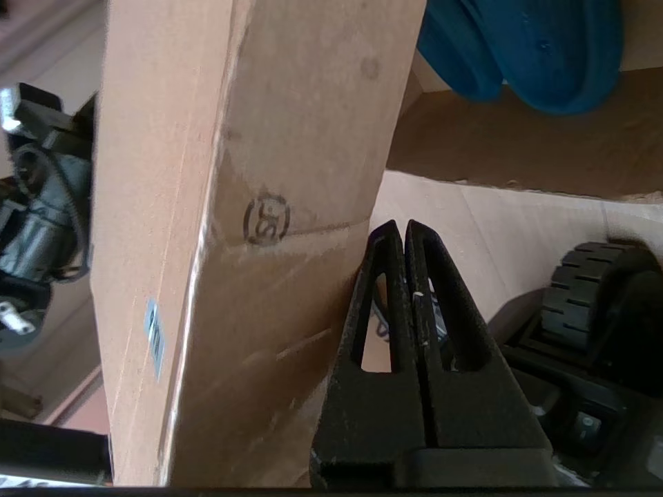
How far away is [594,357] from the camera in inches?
15.44

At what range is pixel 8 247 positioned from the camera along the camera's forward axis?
397 mm

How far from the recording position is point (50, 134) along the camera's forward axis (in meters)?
0.364

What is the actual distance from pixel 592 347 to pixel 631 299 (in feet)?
0.205

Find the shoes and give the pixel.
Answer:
(543,55)

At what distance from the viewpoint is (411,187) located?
2.107ft

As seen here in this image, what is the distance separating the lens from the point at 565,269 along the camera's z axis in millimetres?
432

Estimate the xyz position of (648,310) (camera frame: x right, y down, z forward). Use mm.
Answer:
(318, 63, 418)

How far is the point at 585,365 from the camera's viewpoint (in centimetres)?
39.2

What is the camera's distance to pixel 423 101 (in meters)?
0.486

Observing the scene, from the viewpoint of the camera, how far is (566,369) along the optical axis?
1.283 ft

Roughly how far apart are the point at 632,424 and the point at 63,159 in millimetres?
500

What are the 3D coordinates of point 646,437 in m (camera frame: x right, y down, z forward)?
(0.245, 0.148, 0.323)
